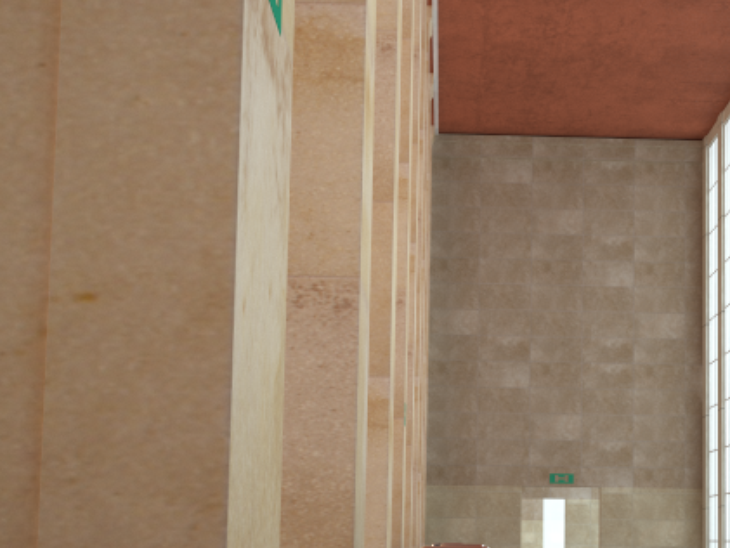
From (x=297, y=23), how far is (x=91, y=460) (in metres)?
7.52

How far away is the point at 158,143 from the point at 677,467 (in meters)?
54.9

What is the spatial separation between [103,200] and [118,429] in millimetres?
689

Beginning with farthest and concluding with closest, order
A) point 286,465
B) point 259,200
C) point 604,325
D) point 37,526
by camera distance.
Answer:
point 604,325 > point 286,465 > point 259,200 > point 37,526

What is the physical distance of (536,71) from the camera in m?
51.9

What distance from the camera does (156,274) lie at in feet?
15.4

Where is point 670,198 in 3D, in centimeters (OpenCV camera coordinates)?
(1191, -296, 5940)

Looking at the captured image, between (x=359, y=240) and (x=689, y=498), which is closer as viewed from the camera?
(x=359, y=240)

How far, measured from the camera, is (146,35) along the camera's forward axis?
481 centimetres

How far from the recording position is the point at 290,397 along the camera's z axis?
11.2 meters

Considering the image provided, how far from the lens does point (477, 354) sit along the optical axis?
58.7 metres

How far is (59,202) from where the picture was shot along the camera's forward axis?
186 inches

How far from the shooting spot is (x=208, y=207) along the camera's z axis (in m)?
4.70

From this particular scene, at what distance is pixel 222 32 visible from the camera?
4.80 metres

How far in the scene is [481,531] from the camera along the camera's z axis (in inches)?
2266

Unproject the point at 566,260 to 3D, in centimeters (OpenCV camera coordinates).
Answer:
(779, -51, 5917)

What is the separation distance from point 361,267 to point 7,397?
6908 mm

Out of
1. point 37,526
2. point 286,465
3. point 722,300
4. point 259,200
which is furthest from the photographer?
point 722,300

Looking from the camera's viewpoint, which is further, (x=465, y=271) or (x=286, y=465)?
(x=465, y=271)

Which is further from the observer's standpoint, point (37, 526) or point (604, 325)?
point (604, 325)

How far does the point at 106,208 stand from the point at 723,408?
168 feet

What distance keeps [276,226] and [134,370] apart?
1270 mm

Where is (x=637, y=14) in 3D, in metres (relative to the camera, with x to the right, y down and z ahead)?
(8.16, -7.75, 45.99)
